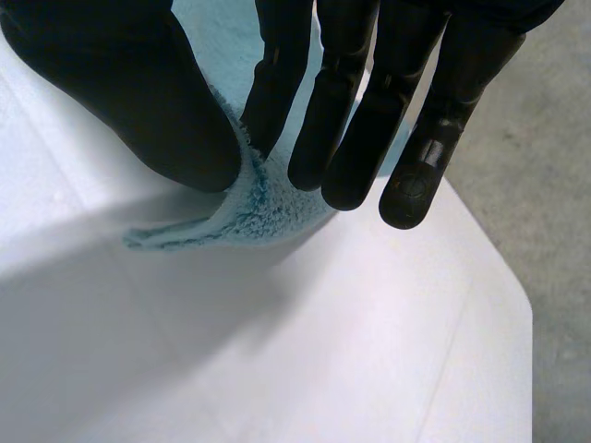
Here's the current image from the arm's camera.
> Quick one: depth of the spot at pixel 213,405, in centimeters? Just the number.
16
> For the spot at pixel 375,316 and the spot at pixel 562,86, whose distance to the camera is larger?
spot at pixel 562,86
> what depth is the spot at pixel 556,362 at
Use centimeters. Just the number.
59
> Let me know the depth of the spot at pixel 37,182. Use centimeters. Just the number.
16
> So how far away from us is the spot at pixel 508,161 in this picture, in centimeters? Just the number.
54
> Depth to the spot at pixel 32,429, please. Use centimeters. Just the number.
12
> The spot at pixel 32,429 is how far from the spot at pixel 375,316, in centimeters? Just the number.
21
